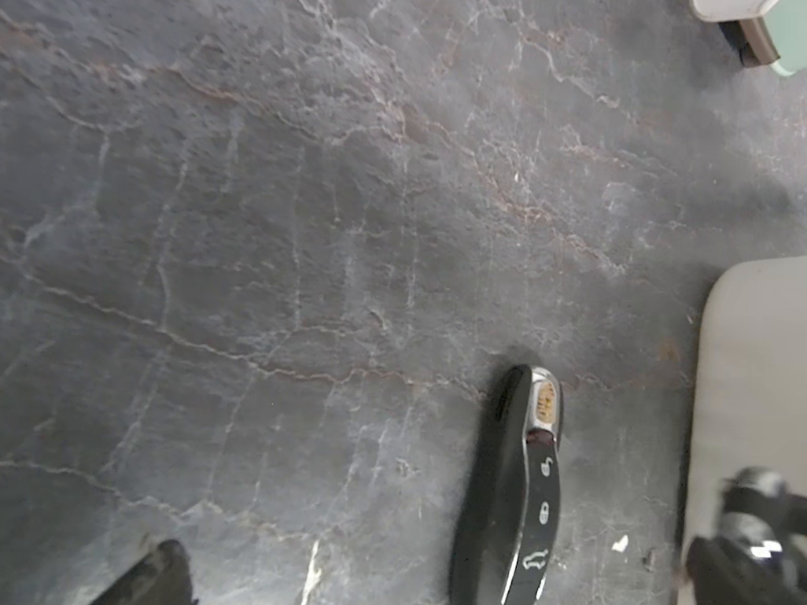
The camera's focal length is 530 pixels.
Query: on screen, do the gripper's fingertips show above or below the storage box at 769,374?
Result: Below
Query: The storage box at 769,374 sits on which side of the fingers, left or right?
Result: Right
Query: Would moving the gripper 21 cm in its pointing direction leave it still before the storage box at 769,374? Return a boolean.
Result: False
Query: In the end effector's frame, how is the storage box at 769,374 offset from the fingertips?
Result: 14.2 cm right, then 5.5 cm down, then 12.0 cm forward
